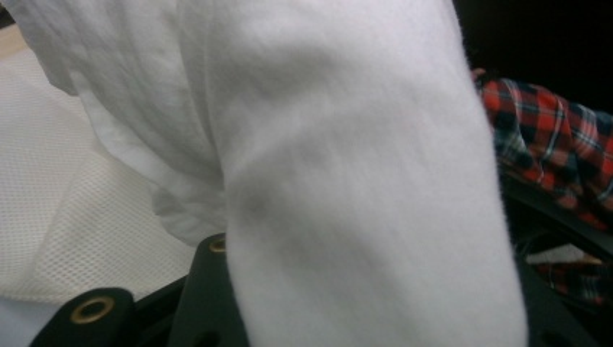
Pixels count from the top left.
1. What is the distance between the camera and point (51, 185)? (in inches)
12.1
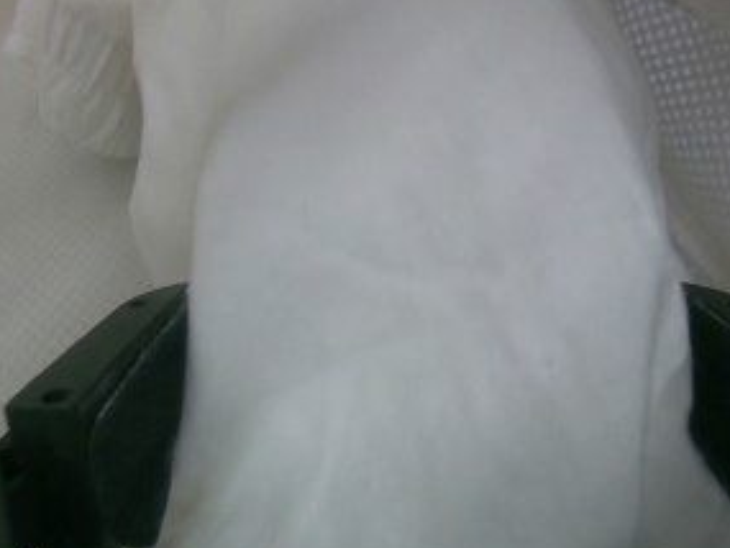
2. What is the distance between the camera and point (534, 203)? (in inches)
3.1
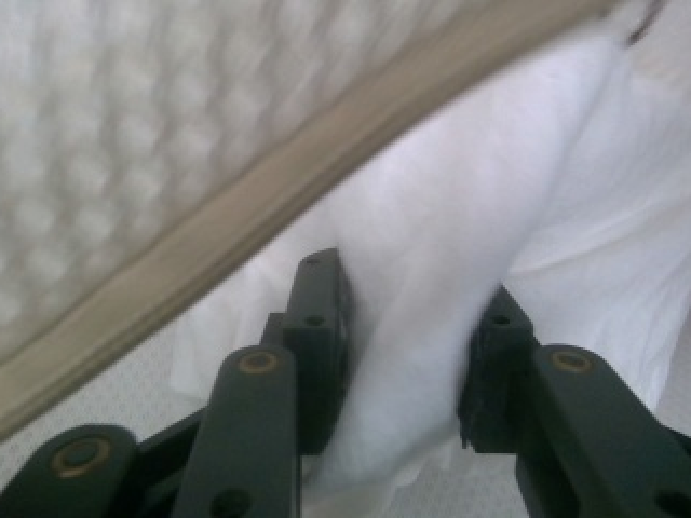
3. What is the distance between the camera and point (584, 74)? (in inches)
3.9
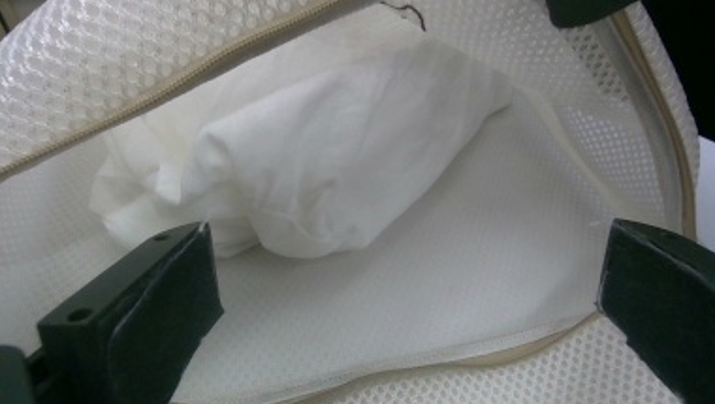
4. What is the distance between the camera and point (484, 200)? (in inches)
9.5
